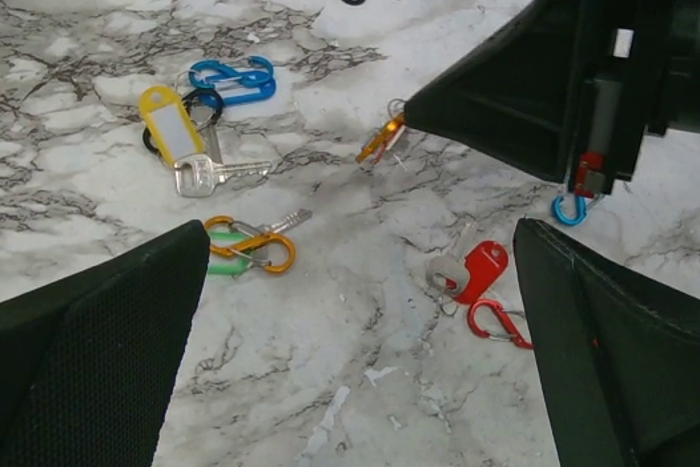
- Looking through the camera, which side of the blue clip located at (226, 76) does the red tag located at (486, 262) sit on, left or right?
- right
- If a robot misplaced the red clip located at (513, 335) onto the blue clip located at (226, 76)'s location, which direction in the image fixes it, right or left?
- right
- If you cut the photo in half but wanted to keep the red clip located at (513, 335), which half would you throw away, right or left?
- left
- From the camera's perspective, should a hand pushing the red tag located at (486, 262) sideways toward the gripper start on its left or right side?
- right
